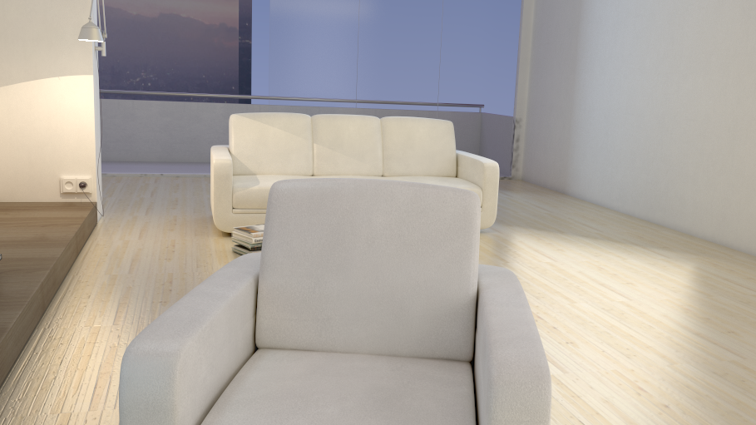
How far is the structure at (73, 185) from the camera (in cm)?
539.2
